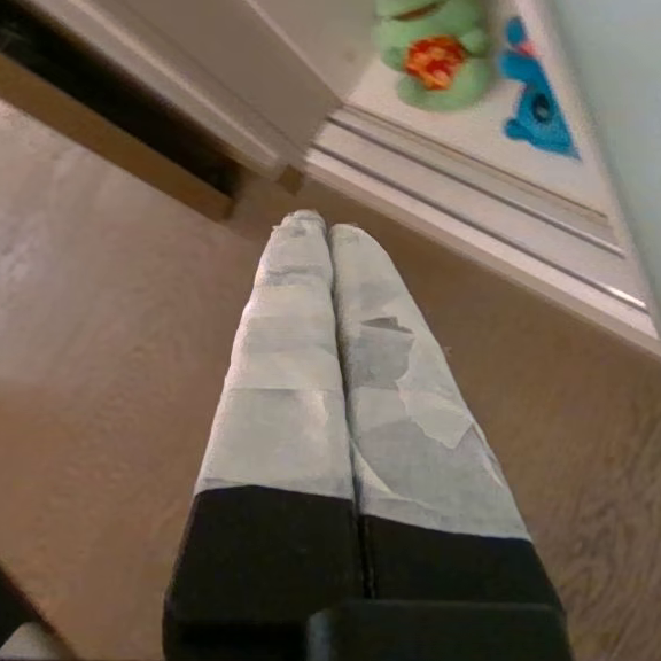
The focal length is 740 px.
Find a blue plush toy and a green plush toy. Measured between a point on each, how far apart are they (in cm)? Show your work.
Blue plush toy: pixel (539, 125), depth ≈ 77.4 cm
Green plush toy: pixel (432, 39), depth ≈ 87.3 cm
Offset in the image plane ≈ 15.2 cm
Depth offset = 87.3 - 77.4 = 9.9 cm
Straight-line distance = sqrt(offset in the image plane^2 + depth offset^2) = sqrt(15.2^2 + 9.9^2) = 18.1 cm
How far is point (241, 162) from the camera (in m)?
1.09
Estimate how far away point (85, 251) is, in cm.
132.6
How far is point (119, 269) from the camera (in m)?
1.26
